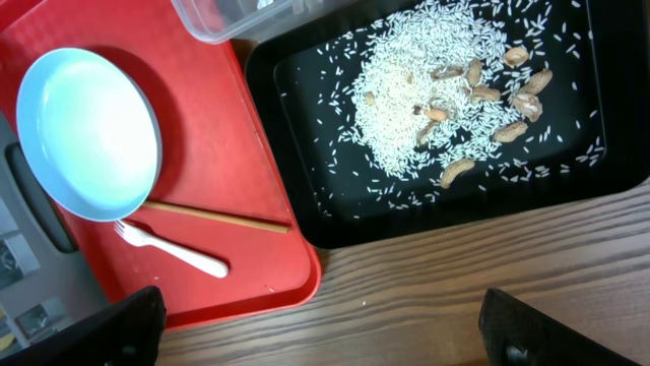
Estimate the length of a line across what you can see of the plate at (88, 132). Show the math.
True span ≈ 18.5 cm
Edges: (48, 53), (128, 213)
Span in pixels = √((128 - 48)² + (213 - 53)²) = 179 px
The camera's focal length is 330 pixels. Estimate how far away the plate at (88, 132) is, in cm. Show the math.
Depth = focal length · true span / span in pixels = 330 · 18.5 / 179 = 34.1 cm
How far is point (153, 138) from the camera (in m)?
0.336
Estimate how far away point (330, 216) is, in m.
0.332
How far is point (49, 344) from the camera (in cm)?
6.1
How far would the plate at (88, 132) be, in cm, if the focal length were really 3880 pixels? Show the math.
Depth = focal length · true span / span in pixels = 3880 · 18.5 / 179 = 401.0 cm
